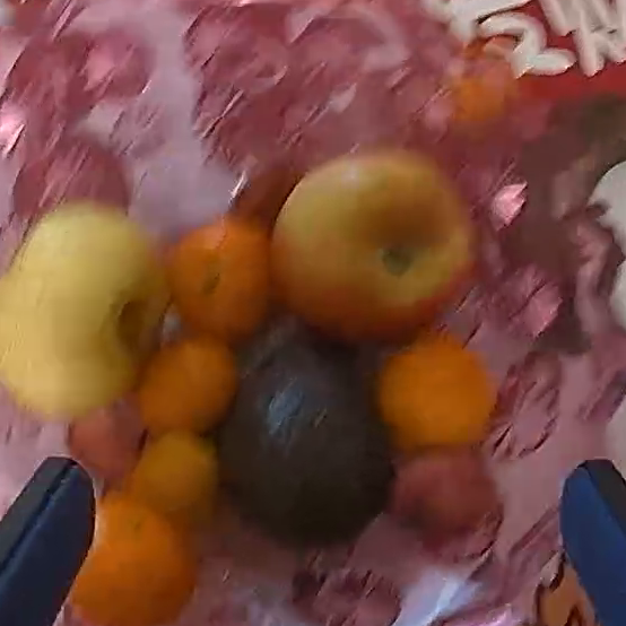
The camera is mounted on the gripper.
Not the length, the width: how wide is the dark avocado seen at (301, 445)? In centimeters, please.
5 cm.

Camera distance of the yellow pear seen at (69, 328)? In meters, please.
0.21 m.

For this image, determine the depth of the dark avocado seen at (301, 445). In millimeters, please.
210 mm.

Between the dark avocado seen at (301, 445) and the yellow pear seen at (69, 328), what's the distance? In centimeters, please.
8 cm.

